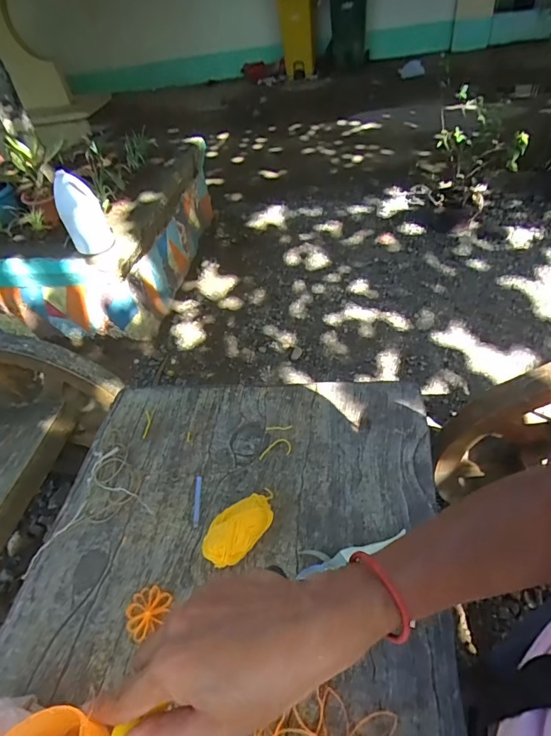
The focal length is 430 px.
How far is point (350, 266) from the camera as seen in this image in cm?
234.8

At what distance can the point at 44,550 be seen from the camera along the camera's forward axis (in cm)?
68.5

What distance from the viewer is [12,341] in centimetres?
113.4

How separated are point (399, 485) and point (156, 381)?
4.769ft

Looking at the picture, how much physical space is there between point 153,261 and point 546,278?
1.875 meters

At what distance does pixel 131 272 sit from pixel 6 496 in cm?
102.8

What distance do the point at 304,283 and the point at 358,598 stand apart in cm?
211.6

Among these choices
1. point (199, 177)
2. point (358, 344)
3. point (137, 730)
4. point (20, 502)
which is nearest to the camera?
point (137, 730)

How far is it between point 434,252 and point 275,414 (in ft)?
6.460

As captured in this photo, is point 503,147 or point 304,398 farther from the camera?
point 503,147

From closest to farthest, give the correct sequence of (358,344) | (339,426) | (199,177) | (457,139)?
(339,426) < (358,344) < (457,139) < (199,177)

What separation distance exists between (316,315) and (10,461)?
140.8cm

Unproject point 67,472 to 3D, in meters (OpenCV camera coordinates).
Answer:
(-0.781, 0.392, 1.619)

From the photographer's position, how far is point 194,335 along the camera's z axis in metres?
2.063

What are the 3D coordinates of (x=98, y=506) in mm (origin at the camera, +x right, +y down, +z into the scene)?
(-296, 231, 720)

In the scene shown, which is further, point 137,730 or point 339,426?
point 339,426

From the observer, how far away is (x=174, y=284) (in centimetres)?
225.0

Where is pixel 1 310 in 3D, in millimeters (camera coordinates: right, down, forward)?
(-1255, -261, 1971)

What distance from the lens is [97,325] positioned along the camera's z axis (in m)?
1.970

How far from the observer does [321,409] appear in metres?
0.797

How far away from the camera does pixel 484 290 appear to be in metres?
2.109

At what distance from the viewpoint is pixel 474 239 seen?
2.474 meters

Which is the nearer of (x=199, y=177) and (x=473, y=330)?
(x=473, y=330)
